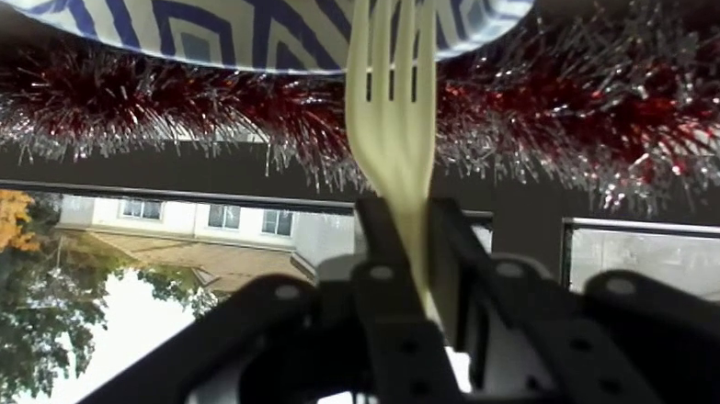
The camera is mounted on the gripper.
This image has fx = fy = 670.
I want the one farther from the camera, point (415, 317) or point (546, 97). Answer in a sentence.
I think point (546, 97).
Point (70, 170) — depth? Use cm. Tell me briefly.
58.2 cm.
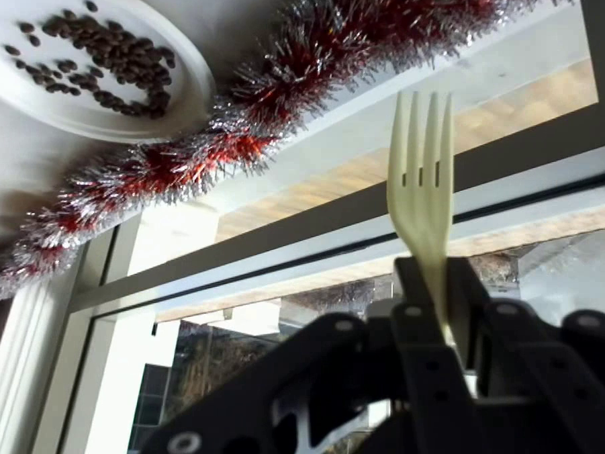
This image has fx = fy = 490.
I want the one farther from the camera, point (262, 268) or point (90, 95). Answer in a sentence.
I think point (262, 268).
Point (540, 190) — depth? Use cm. Tell me briefly.
46.1 cm.
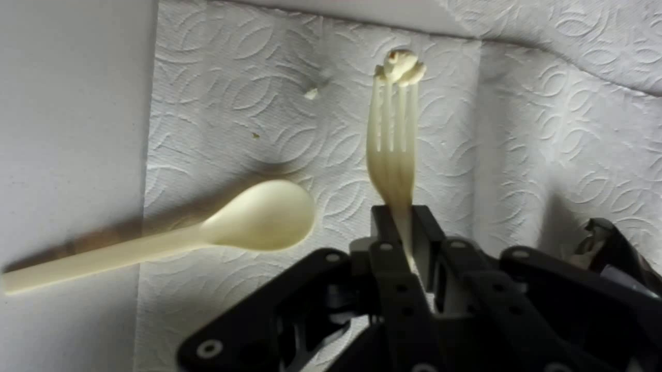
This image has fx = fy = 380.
I want the one farther from the camera, point (111, 197) or point (628, 36). Answer in a sentence.
I think point (628, 36).
Point (231, 73) — depth? Use cm. Tell me briefly.
19.6 cm.
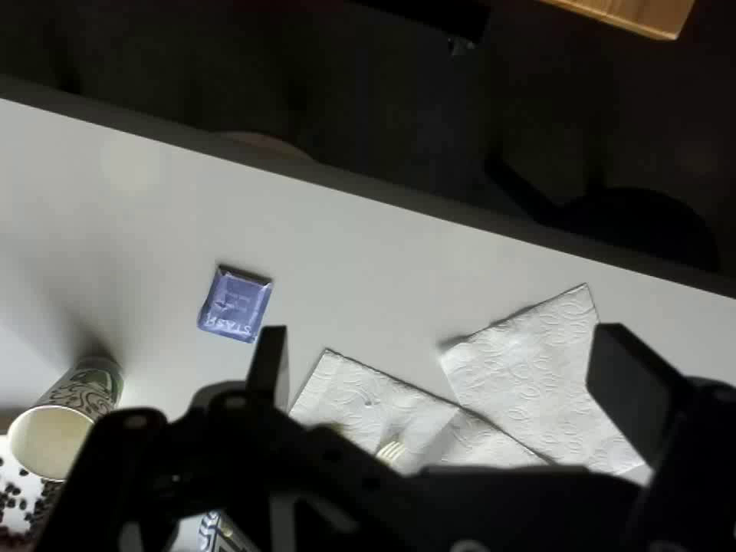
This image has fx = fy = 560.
I want the one farther from the camera, point (433, 100) or point (392, 225). Answer in a sentence.
I think point (433, 100).
Point (31, 373) — depth? Use cm. Tell me briefly.
60.3 cm.
